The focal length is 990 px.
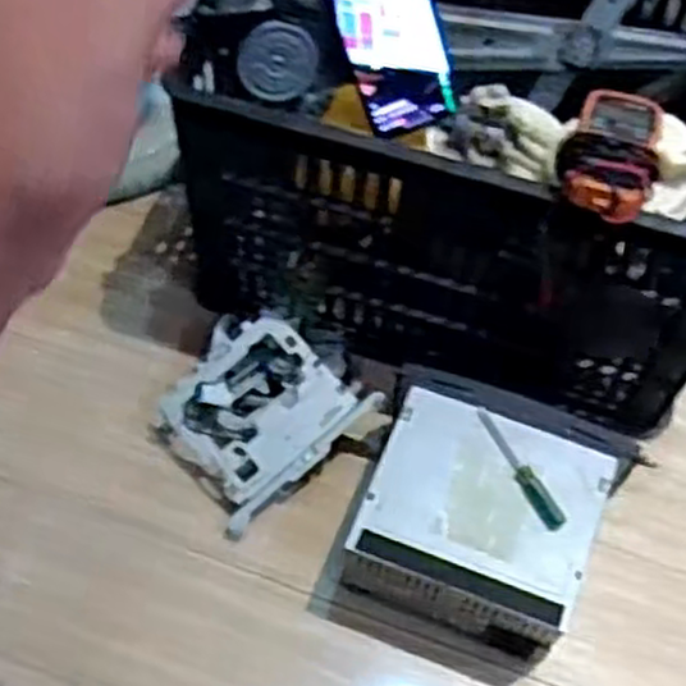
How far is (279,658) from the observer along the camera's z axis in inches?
31.79

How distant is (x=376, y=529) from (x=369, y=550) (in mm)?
18

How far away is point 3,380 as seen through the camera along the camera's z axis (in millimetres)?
1021

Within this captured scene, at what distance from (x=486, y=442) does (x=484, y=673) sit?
196mm

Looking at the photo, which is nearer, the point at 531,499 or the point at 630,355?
the point at 531,499

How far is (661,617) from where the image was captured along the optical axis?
0.842m

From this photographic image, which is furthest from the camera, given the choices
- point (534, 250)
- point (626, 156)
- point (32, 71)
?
point (534, 250)

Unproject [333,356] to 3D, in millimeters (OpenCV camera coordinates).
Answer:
(-9, 14, 960)

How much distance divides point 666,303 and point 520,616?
28.3 cm

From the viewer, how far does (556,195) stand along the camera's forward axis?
72.4cm

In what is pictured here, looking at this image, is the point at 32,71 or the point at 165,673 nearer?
the point at 32,71

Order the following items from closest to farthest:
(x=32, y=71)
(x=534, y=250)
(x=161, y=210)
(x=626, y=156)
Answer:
(x=32, y=71)
(x=626, y=156)
(x=534, y=250)
(x=161, y=210)

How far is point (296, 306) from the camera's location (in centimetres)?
94.7

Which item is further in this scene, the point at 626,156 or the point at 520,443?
the point at 520,443

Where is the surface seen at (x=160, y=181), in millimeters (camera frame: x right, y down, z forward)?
(-207, -183, 1136)

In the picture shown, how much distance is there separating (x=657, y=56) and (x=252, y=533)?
57.1cm

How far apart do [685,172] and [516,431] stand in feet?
0.806

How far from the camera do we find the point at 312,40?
83.5 centimetres

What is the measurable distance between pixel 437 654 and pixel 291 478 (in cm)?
19.9

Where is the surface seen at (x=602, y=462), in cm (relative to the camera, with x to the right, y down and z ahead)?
(21.4, 9.9, 80.7)

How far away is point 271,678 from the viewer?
0.799m

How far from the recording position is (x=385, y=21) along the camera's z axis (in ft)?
2.693

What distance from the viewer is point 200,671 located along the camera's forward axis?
0.793 metres
